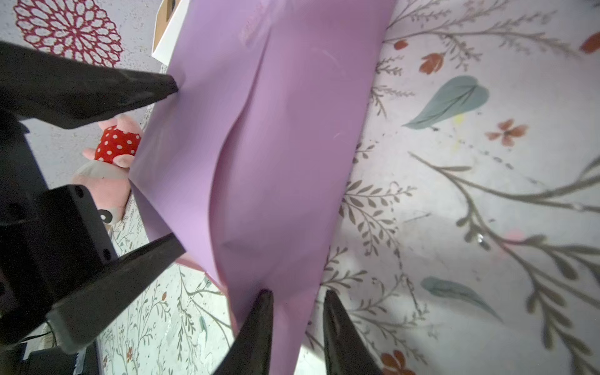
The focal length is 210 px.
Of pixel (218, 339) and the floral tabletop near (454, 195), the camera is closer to the floral tabletop near (454, 195).
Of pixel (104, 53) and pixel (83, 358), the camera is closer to pixel (83, 358).
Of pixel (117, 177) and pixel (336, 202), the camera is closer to pixel (336, 202).
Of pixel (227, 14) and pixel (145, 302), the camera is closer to pixel (227, 14).
